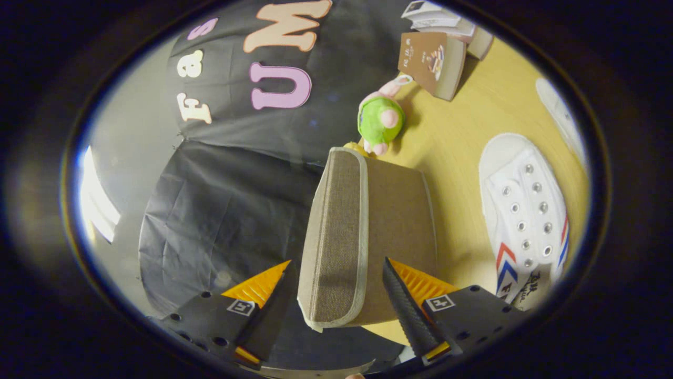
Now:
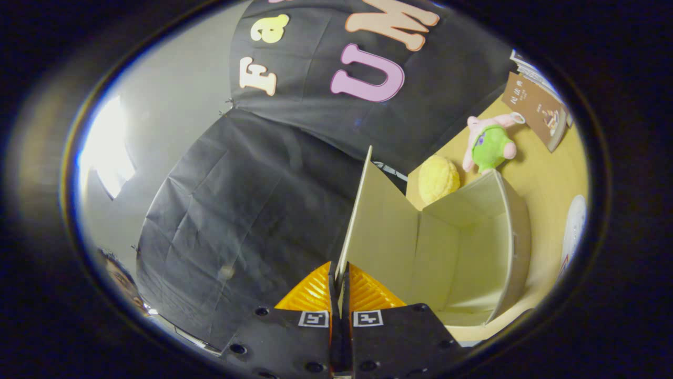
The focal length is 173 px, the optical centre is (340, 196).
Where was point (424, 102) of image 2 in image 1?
[333, 97]
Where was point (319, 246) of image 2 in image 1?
[275, 248]
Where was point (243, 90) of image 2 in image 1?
[187, 123]
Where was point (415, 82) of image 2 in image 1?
[322, 79]
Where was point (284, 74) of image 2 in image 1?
[213, 103]
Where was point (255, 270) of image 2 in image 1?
[227, 277]
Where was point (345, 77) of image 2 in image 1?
[260, 93]
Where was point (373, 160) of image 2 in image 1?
[307, 161]
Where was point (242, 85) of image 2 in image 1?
[184, 118]
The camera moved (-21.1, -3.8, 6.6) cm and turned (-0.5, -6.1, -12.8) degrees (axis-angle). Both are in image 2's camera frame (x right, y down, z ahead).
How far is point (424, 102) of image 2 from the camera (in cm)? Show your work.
In image 1: (333, 97)
Lens distortion: too large to triangulate
Depth by eye ≈ 58.0 cm
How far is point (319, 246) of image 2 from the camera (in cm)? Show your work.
In image 1: (275, 248)
Lens distortion: too large to triangulate
Depth by eye ≈ 76.4 cm
